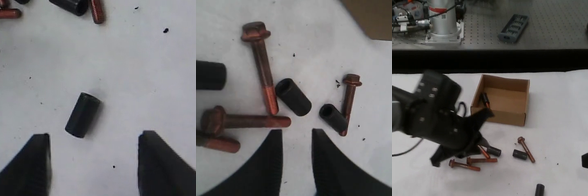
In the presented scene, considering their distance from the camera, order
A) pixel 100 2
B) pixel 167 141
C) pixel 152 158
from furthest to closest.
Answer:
pixel 100 2 → pixel 167 141 → pixel 152 158

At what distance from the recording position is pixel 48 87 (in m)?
0.30

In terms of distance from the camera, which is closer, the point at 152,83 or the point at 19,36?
the point at 152,83

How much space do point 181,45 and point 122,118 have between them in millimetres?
75

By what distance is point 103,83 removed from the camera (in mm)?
274

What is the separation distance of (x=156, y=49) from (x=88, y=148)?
101mm

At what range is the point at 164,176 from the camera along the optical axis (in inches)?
3.45

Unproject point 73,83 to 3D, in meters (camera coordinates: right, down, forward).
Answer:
(-0.022, -0.013, 0.286)

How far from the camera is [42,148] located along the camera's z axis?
10.4 cm

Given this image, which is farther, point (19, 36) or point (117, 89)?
point (19, 36)

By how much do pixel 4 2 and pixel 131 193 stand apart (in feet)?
0.71

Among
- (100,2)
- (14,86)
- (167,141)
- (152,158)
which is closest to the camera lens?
(152,158)

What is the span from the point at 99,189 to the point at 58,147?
0.05 metres

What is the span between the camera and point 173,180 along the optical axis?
84 mm

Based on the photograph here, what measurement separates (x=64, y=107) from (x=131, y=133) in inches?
2.56

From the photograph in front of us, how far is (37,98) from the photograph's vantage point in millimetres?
300

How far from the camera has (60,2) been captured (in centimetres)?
27.9

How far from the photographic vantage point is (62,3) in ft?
0.91

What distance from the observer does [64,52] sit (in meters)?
0.29

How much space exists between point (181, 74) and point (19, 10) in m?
0.17

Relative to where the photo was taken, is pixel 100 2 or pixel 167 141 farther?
pixel 100 2

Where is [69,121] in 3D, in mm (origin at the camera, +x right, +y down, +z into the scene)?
(-23, 19, 268)

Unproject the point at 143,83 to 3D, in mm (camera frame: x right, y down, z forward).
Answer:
(37, -12, 260)
